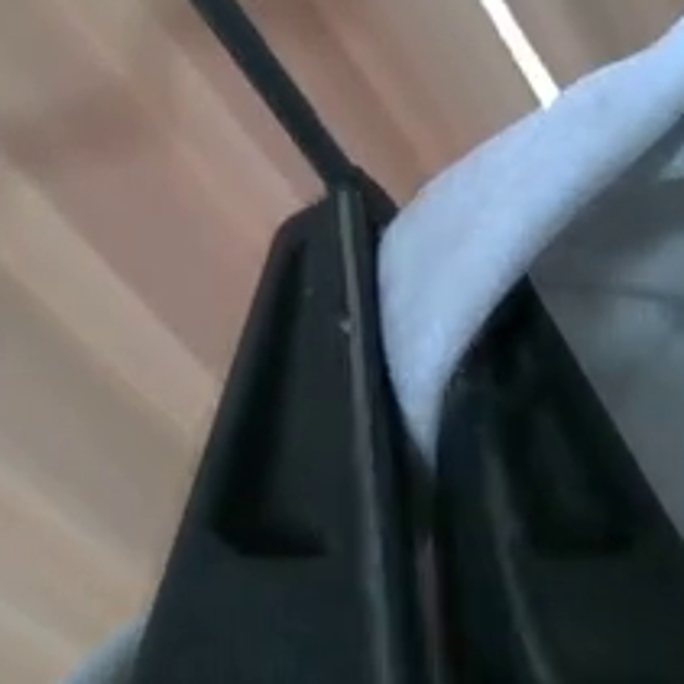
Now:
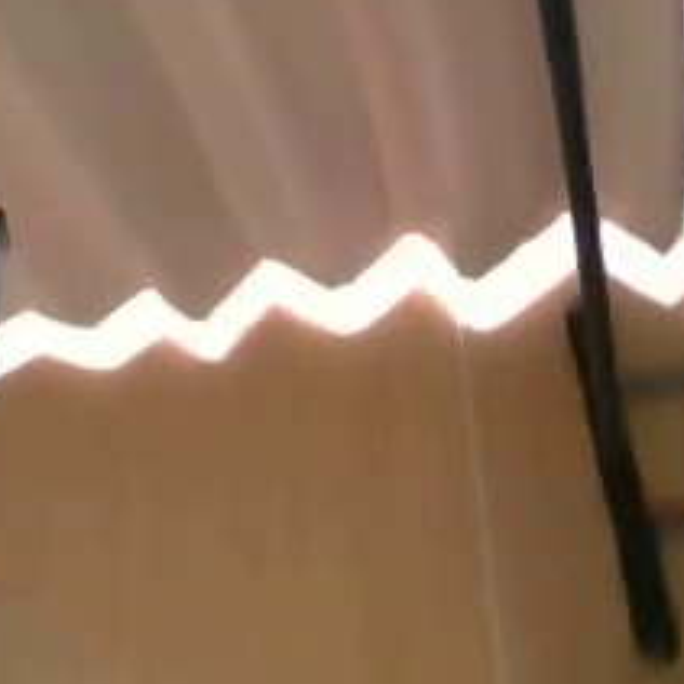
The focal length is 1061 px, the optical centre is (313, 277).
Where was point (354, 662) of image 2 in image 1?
out of view
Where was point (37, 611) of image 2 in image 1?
out of view
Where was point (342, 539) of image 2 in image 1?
out of view
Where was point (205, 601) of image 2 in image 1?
out of view
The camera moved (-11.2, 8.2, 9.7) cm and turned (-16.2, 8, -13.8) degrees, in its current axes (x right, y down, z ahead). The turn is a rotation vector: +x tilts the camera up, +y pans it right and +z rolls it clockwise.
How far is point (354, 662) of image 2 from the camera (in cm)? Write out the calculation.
In image 1: out of view, so can't triangulate
Estimated depth ≈ 106.0 cm
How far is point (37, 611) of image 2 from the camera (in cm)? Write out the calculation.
In image 1: out of view, so can't triangulate
Estimated depth ≈ 119.4 cm
